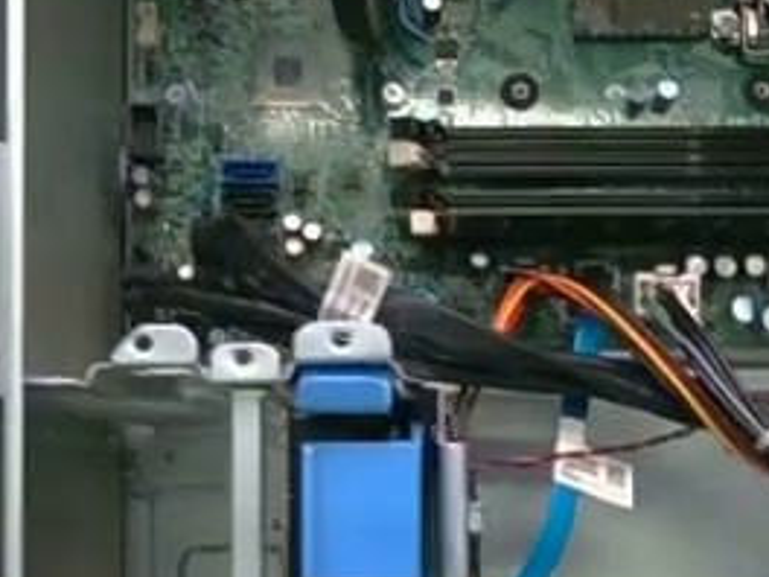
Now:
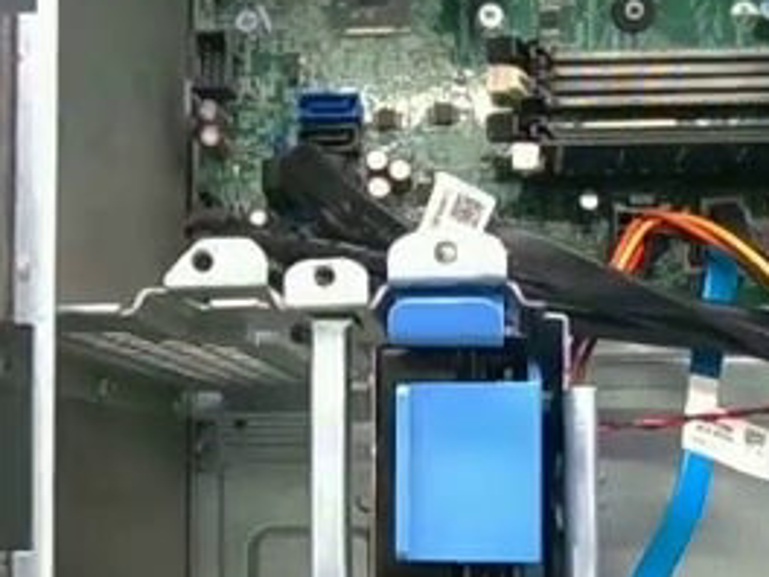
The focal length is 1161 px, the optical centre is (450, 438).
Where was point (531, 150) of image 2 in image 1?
[428, 217]
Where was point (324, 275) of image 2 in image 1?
[243, 356]
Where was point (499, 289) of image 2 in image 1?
[385, 368]
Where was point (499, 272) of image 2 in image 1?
[385, 354]
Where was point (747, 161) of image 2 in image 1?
[614, 229]
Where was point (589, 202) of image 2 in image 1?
[479, 261]
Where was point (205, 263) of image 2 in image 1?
[145, 345]
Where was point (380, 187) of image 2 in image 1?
[294, 247]
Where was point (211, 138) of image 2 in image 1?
[143, 200]
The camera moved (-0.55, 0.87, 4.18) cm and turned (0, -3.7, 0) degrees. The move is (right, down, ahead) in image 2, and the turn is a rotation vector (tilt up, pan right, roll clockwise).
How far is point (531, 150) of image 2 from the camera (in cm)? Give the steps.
In image 1: (428, 217)
Lens distortion: small
With the camera's turn undone = (428, 217) rotated by (0, 3.7, 0) degrees = (503, 217)
Shift in y = 217 − 150 = 67 px
Pixels from centre = 217 − 438 = -221 px
Depth = (focal length × move down − pixels from centre × move ahead) / shift = (1161 × 0.87 − (-221) × 4.18) / 67 = (1010.07 − (-923.78)) / 67 = 1933.85 / 67 = 28.9 cm
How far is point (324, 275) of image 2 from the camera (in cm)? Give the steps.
In image 1: (243, 356)
Lens distortion: small
With the camera's turn undone = (243, 356) rotated by (0, 3.7, 0) degrees = (320, 357)
Shift in y = 357 − 275 = 82 px
Pixels from centre = 357 − 438 = -81 px
Depth = (focal length × move down − pixels from centre × move ahead) / shift = (1161 × 0.87 − (-81) × 4.18) / 82 = (1010.07 − (-338.58)) / 82 = 1348.65 / 82 = 16.4 cm
